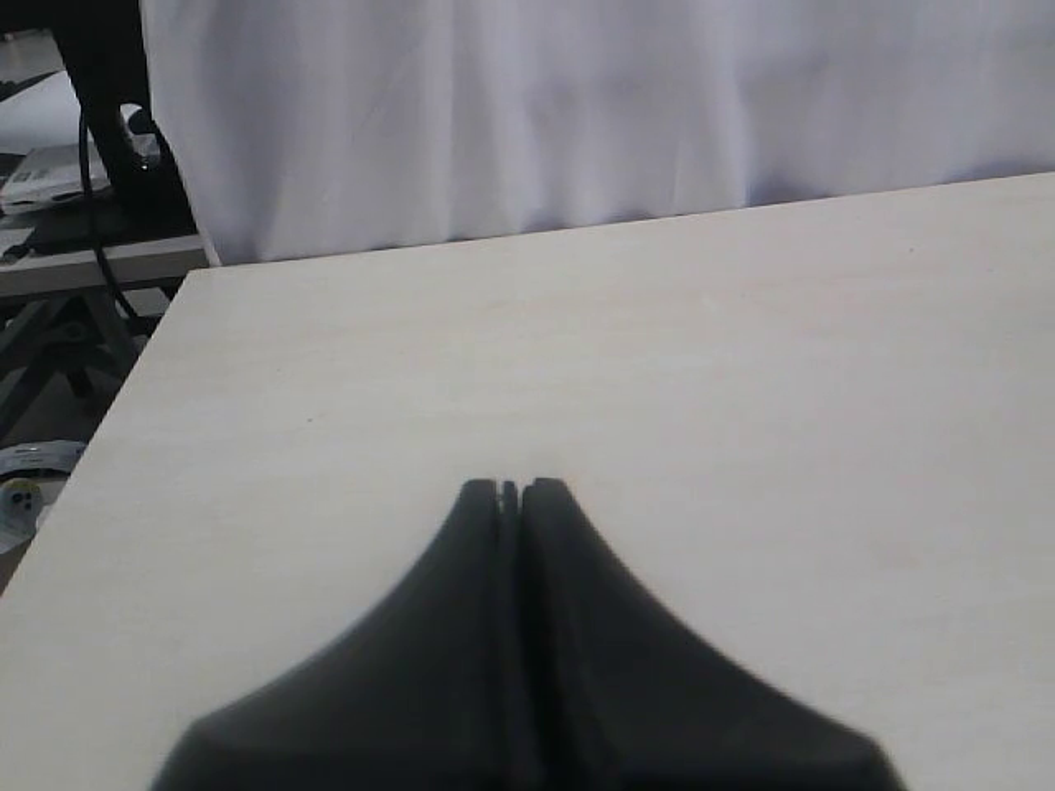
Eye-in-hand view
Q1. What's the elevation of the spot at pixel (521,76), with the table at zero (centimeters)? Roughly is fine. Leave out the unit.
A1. 13

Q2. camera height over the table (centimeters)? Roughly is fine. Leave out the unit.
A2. 28

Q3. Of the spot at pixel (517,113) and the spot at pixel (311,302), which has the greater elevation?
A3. spot at pixel (517,113)

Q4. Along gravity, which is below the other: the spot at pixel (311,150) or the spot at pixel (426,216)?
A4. spot at pixel (426,216)

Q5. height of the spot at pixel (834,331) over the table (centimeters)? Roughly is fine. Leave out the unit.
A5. 0

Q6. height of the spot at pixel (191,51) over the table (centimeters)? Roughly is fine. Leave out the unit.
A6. 17

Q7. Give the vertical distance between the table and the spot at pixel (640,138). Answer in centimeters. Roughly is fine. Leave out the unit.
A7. 7

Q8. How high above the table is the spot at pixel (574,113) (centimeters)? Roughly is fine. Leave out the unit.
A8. 10

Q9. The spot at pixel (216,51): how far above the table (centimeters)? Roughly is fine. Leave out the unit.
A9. 17

